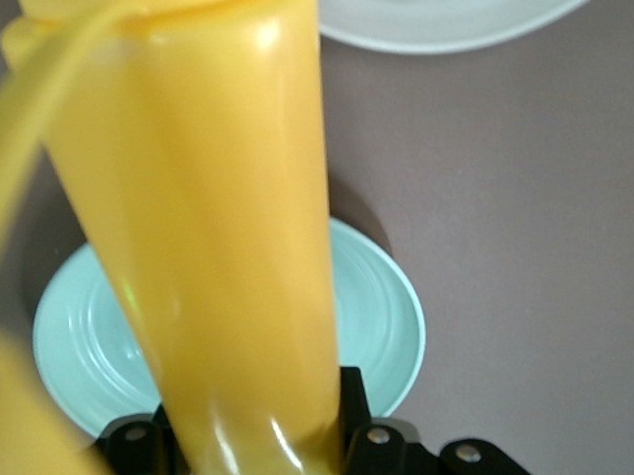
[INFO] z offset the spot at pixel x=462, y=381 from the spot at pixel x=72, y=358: 77 mm
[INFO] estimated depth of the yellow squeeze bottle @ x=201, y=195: 68 mm
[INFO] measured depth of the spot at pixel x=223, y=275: 77 mm
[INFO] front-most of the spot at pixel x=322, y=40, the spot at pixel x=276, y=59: The spot at pixel x=276, y=59
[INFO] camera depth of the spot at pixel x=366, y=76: 214 mm
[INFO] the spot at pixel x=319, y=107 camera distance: 83 mm
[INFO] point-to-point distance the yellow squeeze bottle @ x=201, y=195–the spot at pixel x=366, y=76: 163 mm
